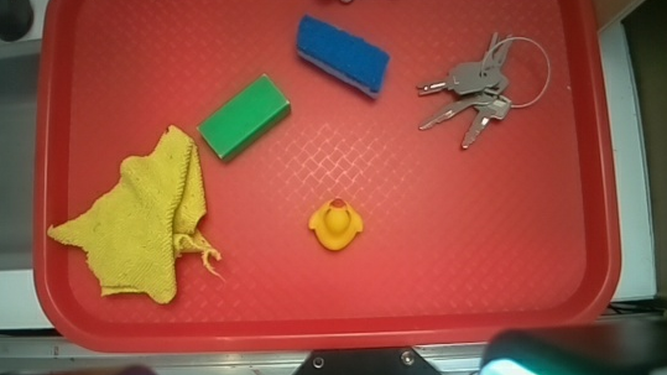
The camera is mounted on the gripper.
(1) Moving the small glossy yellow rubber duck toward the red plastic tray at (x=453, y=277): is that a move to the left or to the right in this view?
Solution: Right.
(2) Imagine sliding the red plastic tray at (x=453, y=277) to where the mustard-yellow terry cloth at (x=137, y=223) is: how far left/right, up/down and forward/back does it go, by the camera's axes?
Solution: Left 8.1 inches, up 1.4 inches, back 0.9 inches.
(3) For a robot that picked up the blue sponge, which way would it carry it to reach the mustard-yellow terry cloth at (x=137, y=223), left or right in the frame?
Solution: Left.
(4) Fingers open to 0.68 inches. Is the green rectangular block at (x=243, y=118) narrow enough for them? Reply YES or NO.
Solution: NO.
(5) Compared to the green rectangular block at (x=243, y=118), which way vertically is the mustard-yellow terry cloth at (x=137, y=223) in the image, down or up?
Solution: Down.
